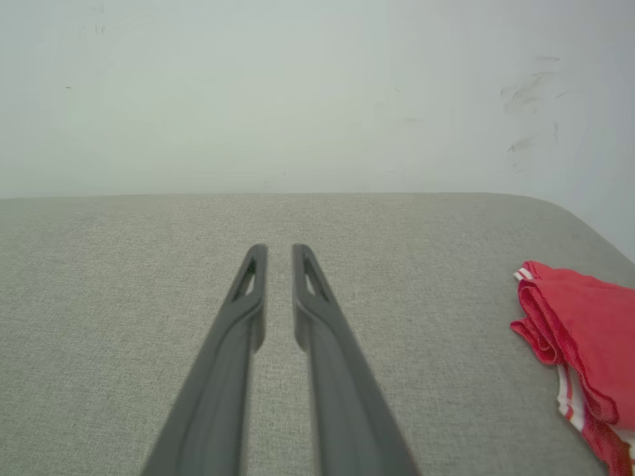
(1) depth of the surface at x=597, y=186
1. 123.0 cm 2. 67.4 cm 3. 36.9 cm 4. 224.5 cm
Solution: 2. 67.4 cm
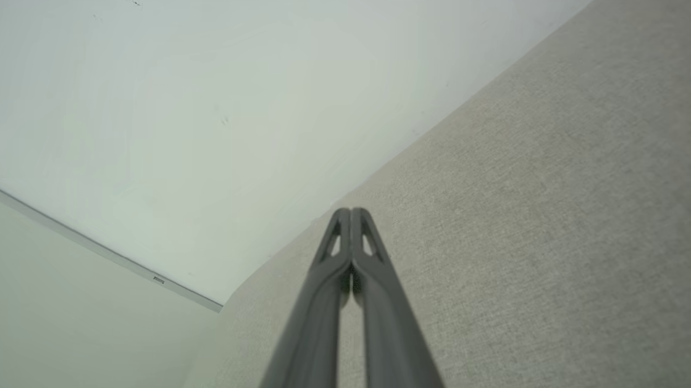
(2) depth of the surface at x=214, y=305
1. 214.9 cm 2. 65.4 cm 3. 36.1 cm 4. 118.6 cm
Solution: 4. 118.6 cm
